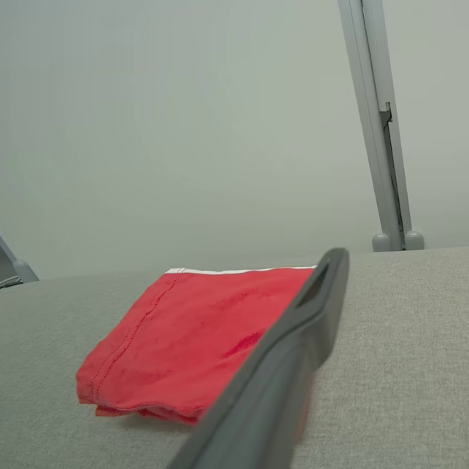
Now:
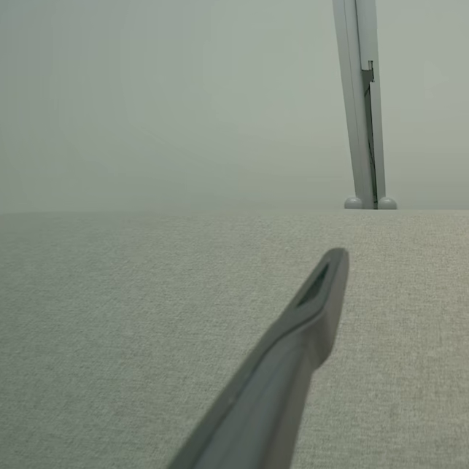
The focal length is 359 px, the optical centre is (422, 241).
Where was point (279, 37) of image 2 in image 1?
[299, 88]
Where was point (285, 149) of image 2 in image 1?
[311, 192]
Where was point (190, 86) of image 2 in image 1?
[219, 141]
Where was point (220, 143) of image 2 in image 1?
[250, 192]
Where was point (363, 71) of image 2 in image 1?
[381, 112]
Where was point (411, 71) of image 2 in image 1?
[427, 107]
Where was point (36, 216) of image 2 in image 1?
[84, 281]
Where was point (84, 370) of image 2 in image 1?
[138, 448]
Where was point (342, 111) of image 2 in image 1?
[364, 152]
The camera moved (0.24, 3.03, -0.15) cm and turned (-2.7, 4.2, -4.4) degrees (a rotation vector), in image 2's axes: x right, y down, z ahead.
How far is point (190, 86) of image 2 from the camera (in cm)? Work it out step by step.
Same point in image 1: (219, 141)
Lens distortion: too large to triangulate
Depth by eye ≈ 65.0 cm
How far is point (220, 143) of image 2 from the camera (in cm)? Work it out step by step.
Same point in image 1: (250, 192)
Lens distortion: small
Corrected for the turn = (250, 192) rotated by (2.7, -4.2, 4.4) degrees = (220, 158)
Shift in y = 158 − 143 = 15 px
Pixels from centre = 158 − 241 = -83 px
Depth = (focal length × move down − pixels from centre × move ahead) / shift = (359 × 3.03 − (-83) × (-0.15)) / 15 = (1087.77 − 12.45) / 15 = 1075.32 / 15 = 71.7 cm
